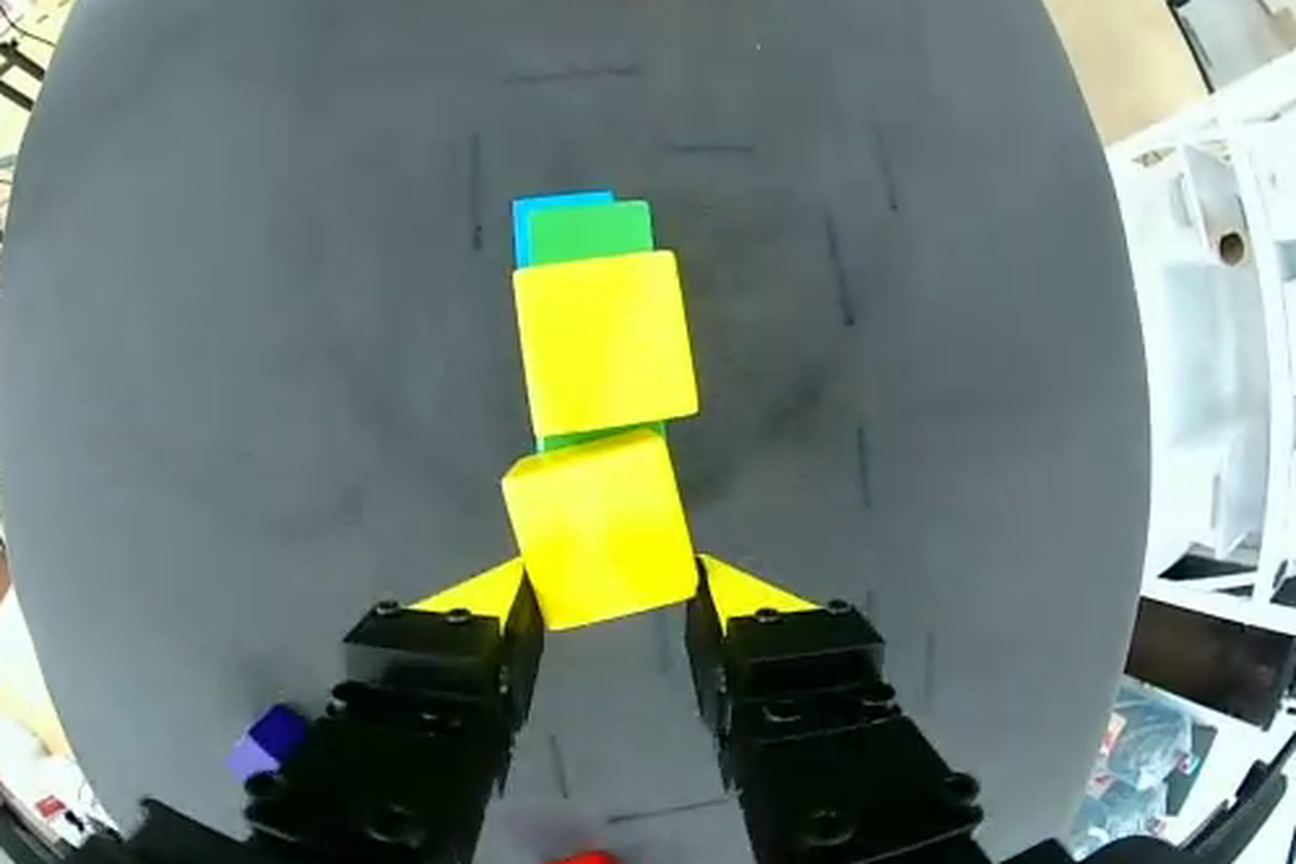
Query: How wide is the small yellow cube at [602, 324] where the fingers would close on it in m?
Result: 0.029 m
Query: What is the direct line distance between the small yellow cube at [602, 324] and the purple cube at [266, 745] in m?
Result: 0.207 m
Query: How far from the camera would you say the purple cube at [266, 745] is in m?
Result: 0.136 m
